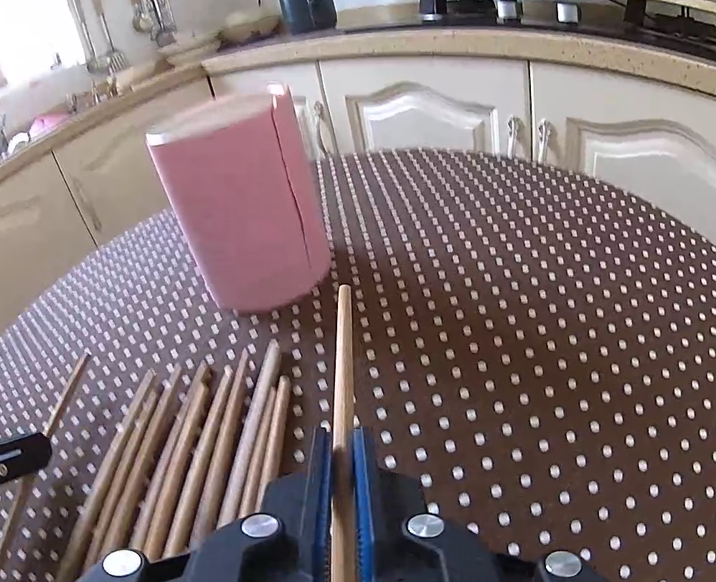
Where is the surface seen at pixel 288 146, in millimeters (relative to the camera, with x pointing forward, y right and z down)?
(217, -35, -74)

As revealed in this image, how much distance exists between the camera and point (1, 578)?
0.413ft

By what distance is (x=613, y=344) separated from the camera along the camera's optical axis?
0.616 feet

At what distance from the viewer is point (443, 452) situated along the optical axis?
163mm

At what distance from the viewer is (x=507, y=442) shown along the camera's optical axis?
160 millimetres

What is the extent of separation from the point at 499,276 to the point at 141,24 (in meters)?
1.649

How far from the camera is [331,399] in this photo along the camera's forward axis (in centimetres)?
19.4

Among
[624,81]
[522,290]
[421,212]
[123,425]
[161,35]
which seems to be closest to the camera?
[123,425]

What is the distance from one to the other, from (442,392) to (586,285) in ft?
0.357

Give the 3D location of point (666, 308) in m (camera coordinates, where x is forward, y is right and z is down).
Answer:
(0.198, 0.168, 0.006)

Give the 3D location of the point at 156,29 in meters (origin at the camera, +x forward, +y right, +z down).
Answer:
(1.305, -0.723, -0.986)

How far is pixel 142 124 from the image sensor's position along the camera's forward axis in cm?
92.0

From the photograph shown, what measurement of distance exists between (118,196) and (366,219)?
86.1cm

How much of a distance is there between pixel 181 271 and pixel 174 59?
135.3 cm

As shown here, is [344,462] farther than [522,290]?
No

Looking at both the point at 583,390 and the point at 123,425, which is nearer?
the point at 583,390

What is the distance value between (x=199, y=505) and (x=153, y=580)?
0.108 metres

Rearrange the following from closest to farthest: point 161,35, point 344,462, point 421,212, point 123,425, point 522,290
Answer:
point 344,462 → point 123,425 → point 522,290 → point 421,212 → point 161,35

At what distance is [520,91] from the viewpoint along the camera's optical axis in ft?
1.798

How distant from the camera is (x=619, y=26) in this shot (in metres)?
0.584

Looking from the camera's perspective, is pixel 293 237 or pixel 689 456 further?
pixel 293 237

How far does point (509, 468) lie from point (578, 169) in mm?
538

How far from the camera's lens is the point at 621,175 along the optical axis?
511 mm
